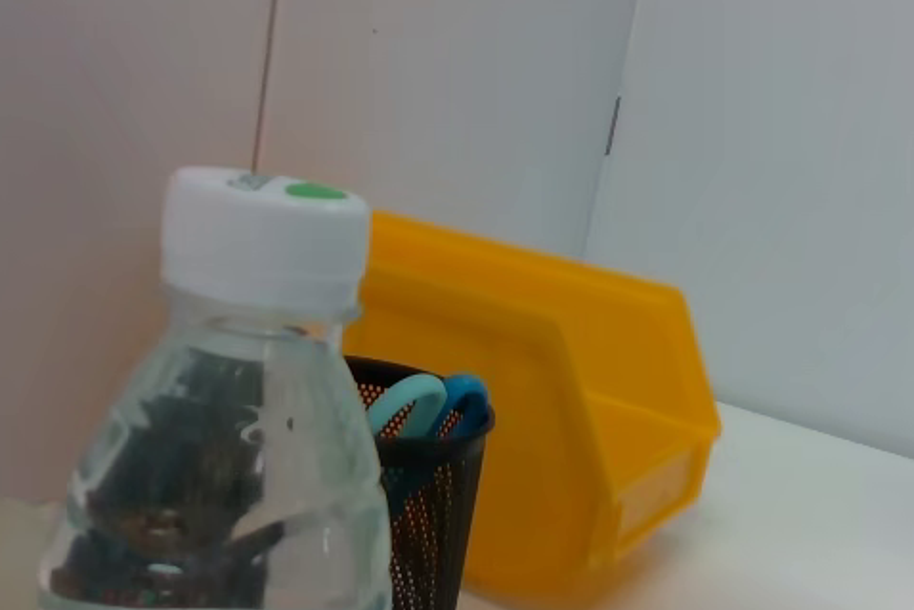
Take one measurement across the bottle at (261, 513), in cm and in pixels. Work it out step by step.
Physical size ~ 5.2 cm
Opposite edges: (67, 496), (387, 525)
Size in pixels = sqrt((387 - 67)**2 + (525 - 496)**2) = 321 px
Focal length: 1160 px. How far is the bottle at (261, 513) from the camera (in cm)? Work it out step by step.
Depth = focal length * physical size / size in pixels = 1160 * 5.2 / 321 = 18.8 cm
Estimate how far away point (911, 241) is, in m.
0.805
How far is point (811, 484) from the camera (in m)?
0.710
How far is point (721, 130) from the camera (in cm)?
85.0
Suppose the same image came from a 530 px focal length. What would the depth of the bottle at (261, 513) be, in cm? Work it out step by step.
Depth = focal length * physical size / size in pixels = 530 * 5.2 / 321 = 8.6 cm
